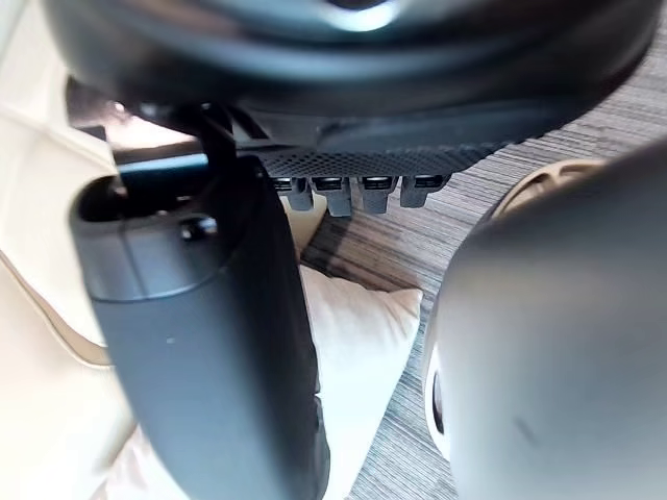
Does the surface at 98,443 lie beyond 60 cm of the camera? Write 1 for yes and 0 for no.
0

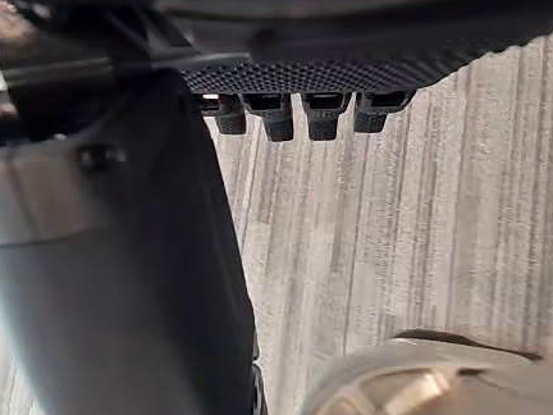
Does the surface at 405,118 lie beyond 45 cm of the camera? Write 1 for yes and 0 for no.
1

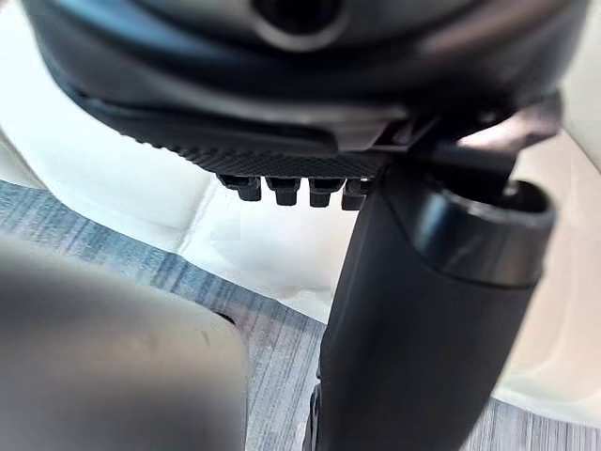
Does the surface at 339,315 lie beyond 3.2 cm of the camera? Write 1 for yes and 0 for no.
1

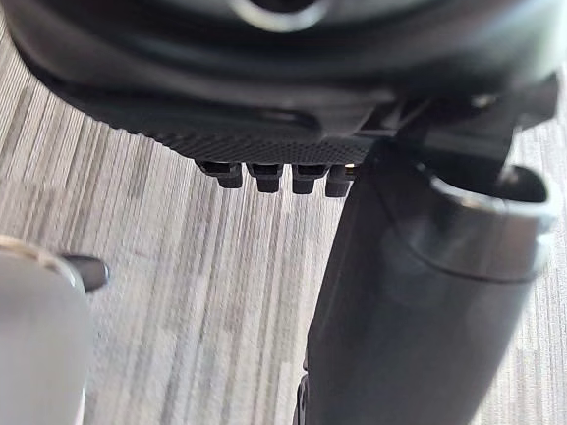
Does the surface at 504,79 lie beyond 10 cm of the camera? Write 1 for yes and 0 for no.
0

